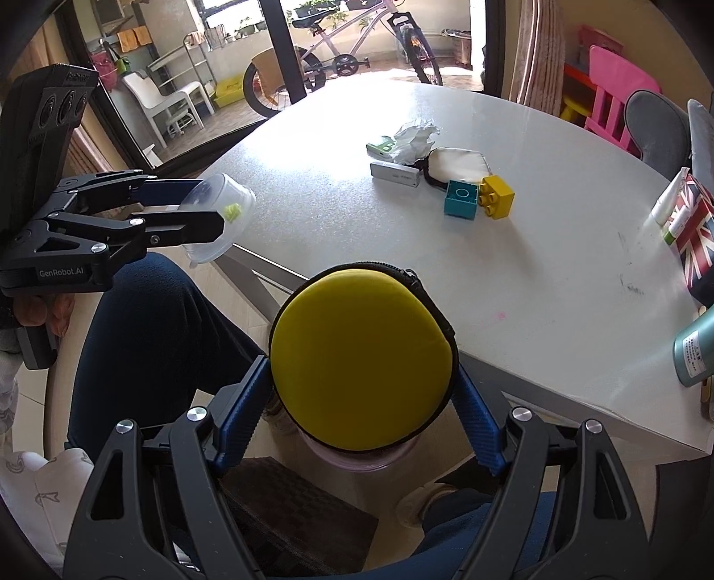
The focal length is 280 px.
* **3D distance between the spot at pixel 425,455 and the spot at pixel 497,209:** 527 millimeters.
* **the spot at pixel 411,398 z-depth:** 90 millimeters.
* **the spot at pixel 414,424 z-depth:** 90 millimeters.
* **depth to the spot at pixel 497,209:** 232 millimeters.
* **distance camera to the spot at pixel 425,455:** 514 millimeters.
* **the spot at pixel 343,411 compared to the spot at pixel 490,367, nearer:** The spot at pixel 343,411.
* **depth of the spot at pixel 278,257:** 262 millimeters.
